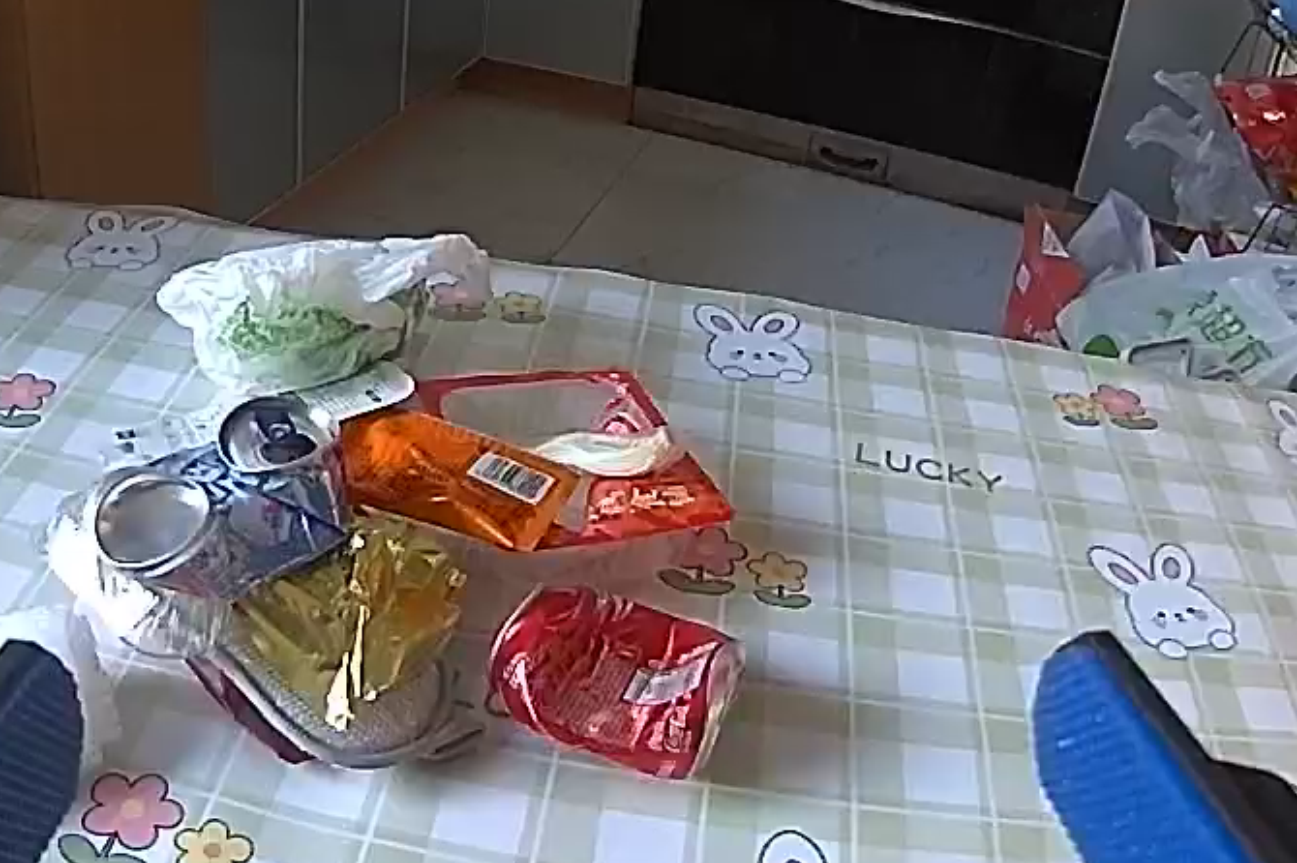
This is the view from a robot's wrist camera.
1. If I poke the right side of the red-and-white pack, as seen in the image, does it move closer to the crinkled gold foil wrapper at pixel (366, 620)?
yes
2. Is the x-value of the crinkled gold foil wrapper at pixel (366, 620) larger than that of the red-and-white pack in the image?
no
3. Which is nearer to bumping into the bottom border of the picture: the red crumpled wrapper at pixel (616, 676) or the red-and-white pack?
the red crumpled wrapper
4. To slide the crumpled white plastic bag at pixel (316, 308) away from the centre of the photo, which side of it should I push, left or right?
right
